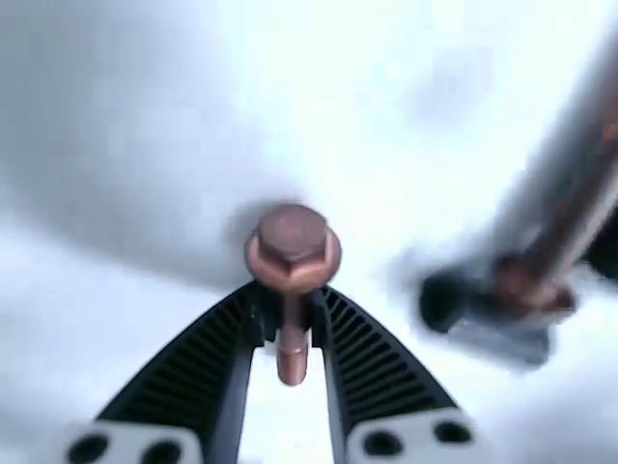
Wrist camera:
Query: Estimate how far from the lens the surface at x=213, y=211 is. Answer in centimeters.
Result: 12.0 centimeters
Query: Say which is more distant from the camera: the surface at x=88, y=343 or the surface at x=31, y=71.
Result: The surface at x=88, y=343
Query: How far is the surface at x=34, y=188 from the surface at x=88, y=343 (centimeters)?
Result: 7.2 centimeters
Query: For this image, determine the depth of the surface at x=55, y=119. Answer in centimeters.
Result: 10.2 centimeters
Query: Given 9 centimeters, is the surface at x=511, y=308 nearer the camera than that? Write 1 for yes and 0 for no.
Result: 0
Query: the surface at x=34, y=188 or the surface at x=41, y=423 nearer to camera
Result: The surface at x=34, y=188
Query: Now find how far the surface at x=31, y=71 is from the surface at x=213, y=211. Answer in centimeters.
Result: 5.1 centimeters
